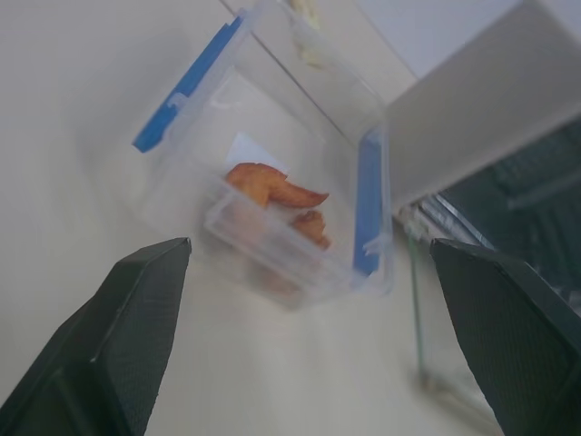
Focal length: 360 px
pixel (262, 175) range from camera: 21.6 cm
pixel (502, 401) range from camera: 7.0 cm
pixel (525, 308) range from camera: 6.4 cm
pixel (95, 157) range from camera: 16.8 cm
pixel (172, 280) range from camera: 8.6 cm
